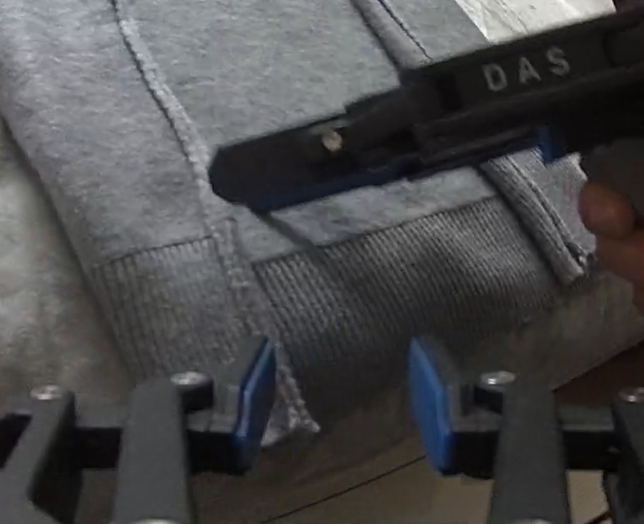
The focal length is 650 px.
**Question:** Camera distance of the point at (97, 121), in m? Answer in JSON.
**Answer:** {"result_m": 0.215}

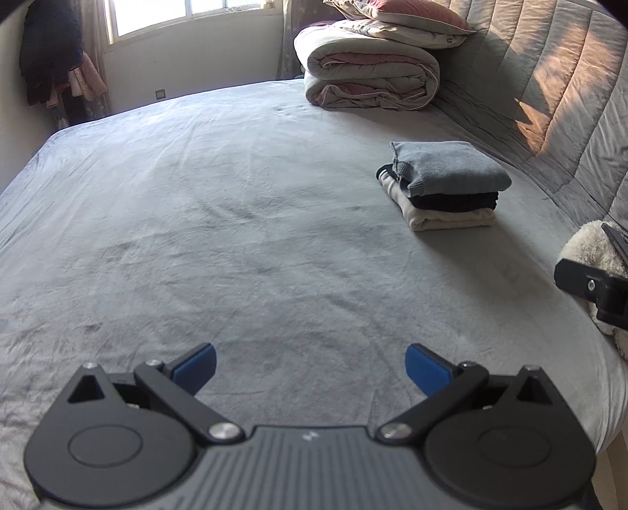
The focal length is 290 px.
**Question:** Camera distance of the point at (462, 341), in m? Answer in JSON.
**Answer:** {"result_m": 0.331}

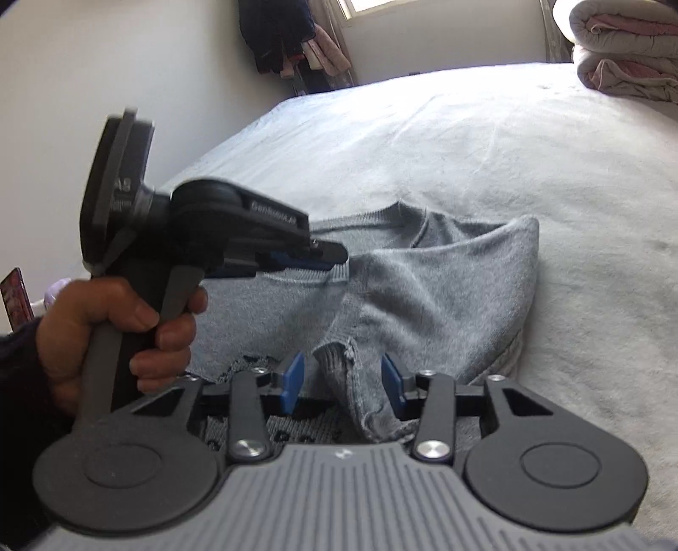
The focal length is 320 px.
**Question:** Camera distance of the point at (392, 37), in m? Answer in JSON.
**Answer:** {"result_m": 1.722}

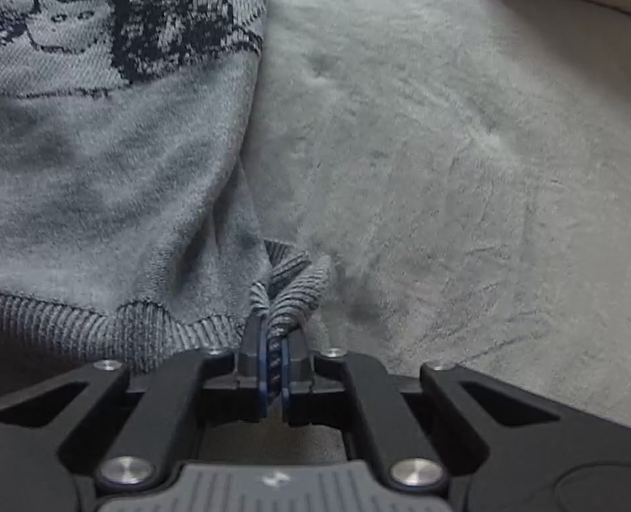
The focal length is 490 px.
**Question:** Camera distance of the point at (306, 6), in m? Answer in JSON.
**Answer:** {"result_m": 0.311}

